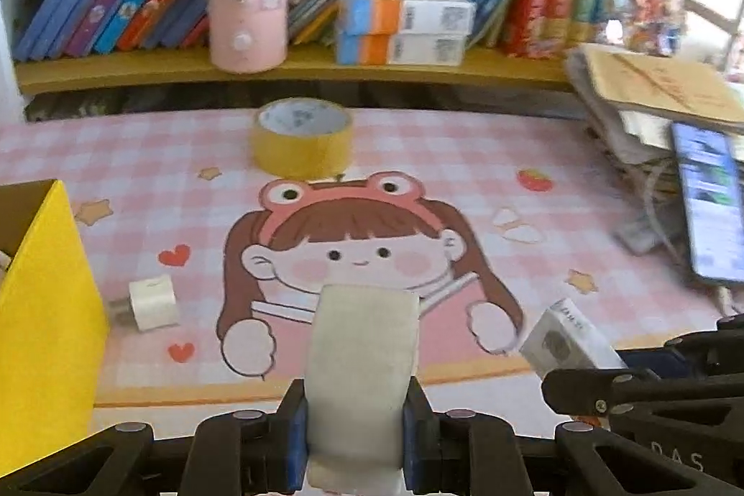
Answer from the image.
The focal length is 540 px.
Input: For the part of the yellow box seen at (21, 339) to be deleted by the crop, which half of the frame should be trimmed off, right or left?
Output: Left.
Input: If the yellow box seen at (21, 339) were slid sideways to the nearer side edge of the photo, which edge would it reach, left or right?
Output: Left.
